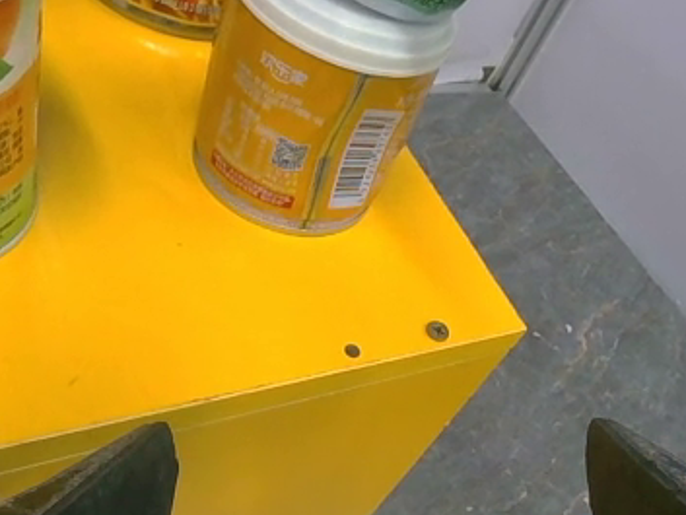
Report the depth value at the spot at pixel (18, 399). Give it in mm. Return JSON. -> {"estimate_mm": 183}
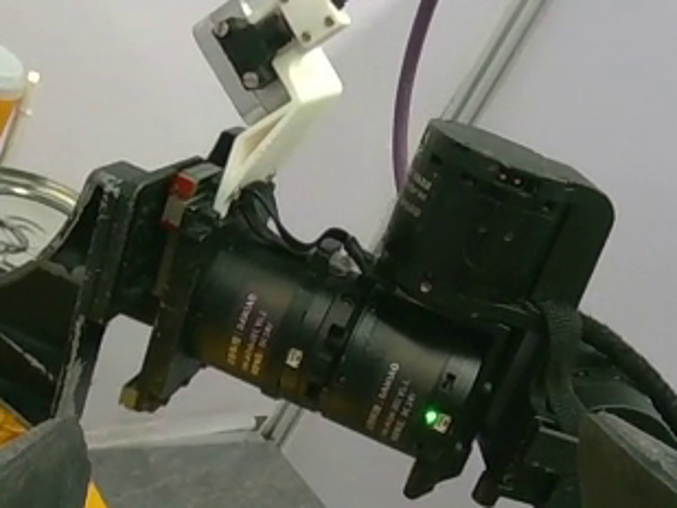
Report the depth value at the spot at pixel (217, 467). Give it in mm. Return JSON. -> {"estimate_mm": 1063}
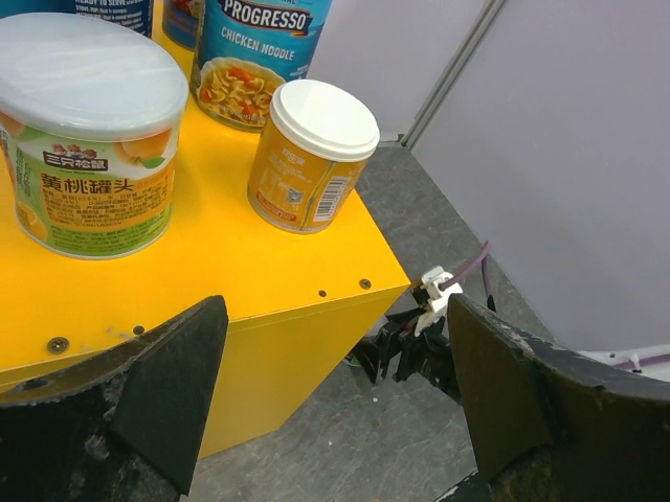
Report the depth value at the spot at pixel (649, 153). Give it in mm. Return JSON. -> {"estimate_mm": 702}
